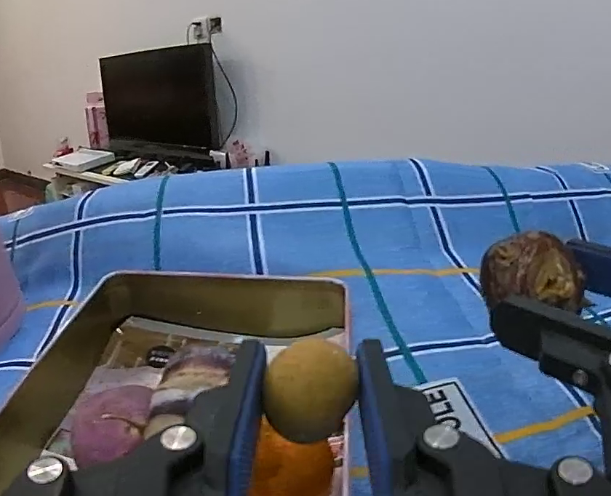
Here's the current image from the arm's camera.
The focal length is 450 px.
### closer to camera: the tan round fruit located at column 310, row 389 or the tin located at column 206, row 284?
The tan round fruit is closer.

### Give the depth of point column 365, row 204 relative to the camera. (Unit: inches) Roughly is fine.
Depth: 15 in.

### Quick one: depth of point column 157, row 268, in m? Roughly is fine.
The depth is 0.33 m.

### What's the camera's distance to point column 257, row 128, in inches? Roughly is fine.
68 in or so.

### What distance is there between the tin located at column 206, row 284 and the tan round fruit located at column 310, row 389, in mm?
170 mm or so.

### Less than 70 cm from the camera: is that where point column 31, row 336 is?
yes

